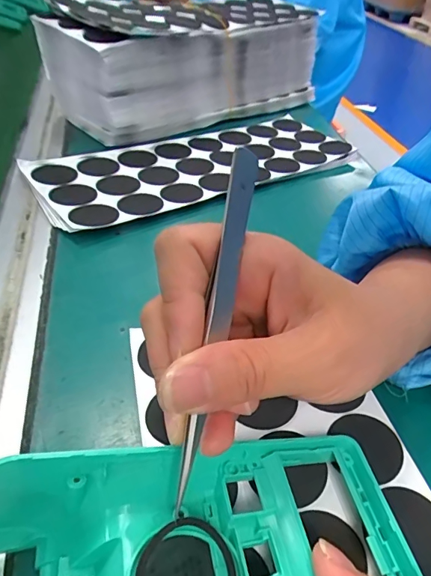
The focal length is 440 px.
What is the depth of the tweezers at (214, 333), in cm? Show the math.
Edges: (242, 146), (179, 517)
Real span parallel to the image plane ≈ 12.4 cm
Span in the image = √((242 − 179)² + (517 − 146)²) = 376 px
Distance from the camera = focal length × real span / span in the image = 440 × 12.4 / 376 = 14.5 cm
